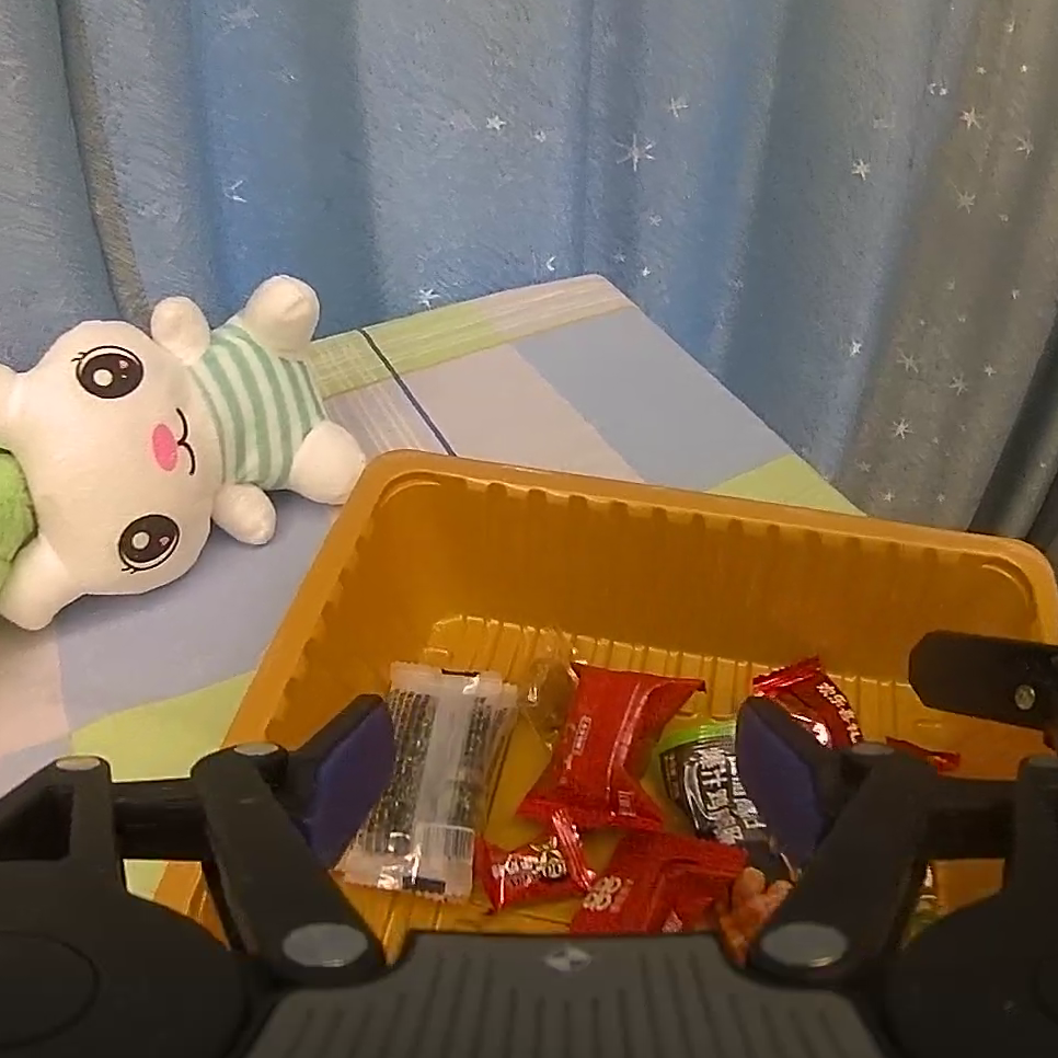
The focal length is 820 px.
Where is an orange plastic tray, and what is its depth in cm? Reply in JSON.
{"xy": [450, 563], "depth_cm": 33.2}
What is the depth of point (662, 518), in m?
0.304
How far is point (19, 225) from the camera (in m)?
0.375
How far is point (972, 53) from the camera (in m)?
0.751
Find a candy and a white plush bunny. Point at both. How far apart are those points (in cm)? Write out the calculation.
Candy: at (614, 721), depth ≈ 27.3 cm
White plush bunny: at (139, 439), depth ≈ 30.8 cm
Offset in the image plane ≈ 21.9 cm
Depth offset = 30.8 - 27.3 = 3.5 cm
Distance = sqrt(offset in the image plane^2 + depth offset^2) = sqrt(21.9^2 + 3.5^2) = 22.2 cm
